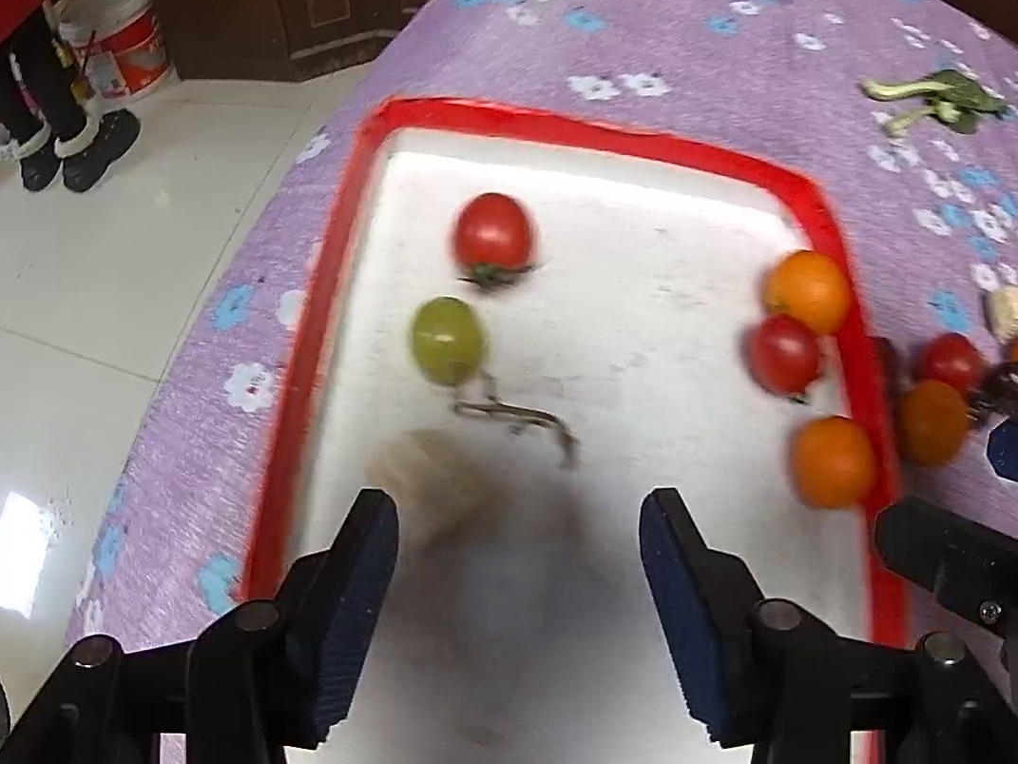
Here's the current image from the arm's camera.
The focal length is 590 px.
est. distance the green tomato at [449, 341] to the red tomato at [781, 349]: 12 cm.
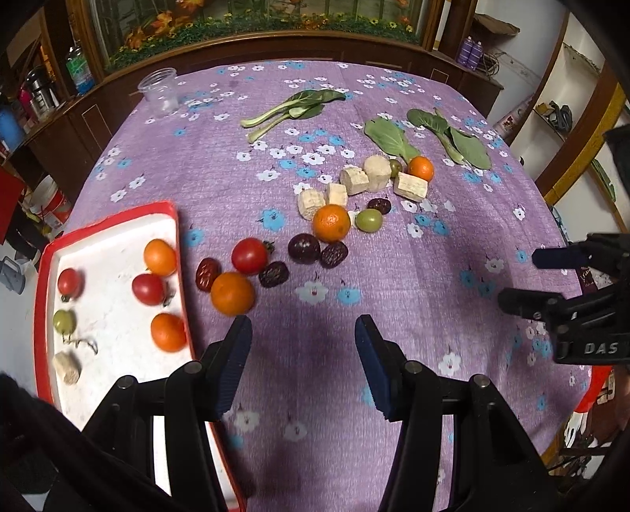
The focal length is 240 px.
est. distance the red tomato at [250, 256] to the green tomato at [368, 221]: 12 cm.
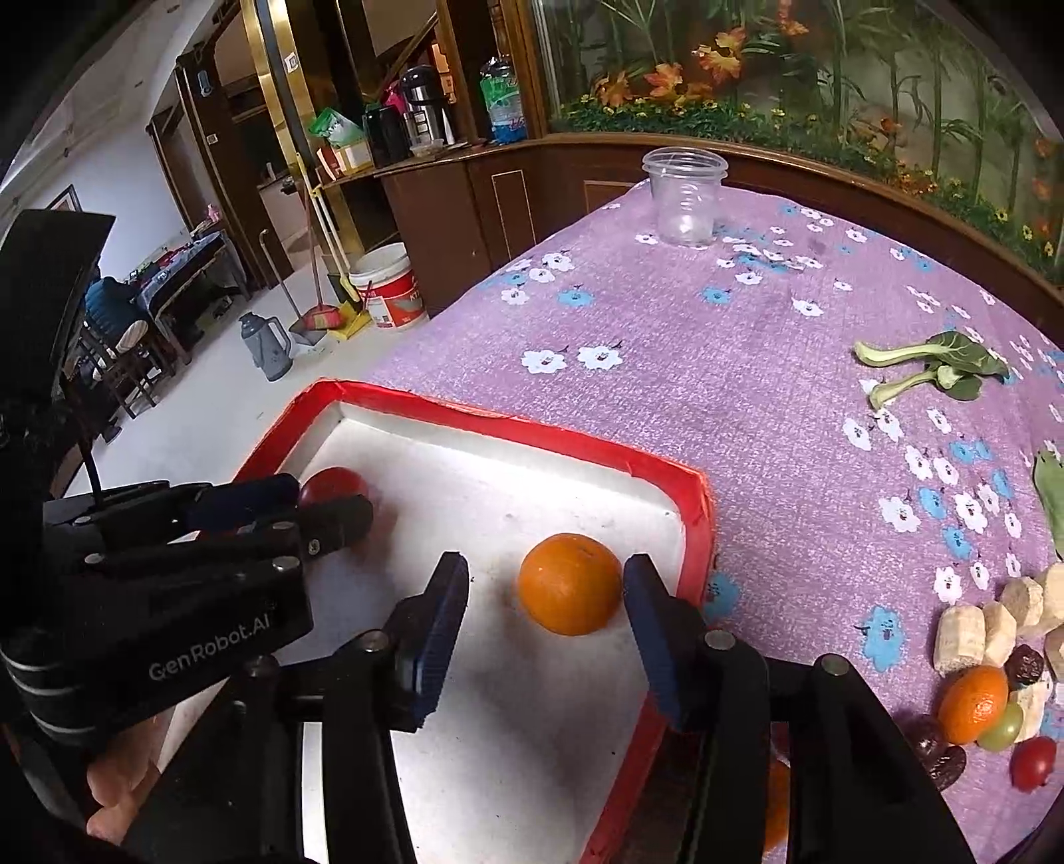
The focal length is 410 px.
est. distance the red-rimmed white tray at [533, 757] to the orange at [570, 577]: 7 cm.
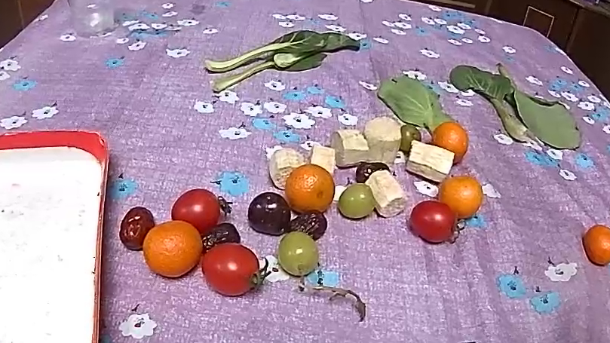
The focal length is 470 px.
est. distance the orange at [173, 247] to the dark red tomato at [231, 264]: 4 cm.
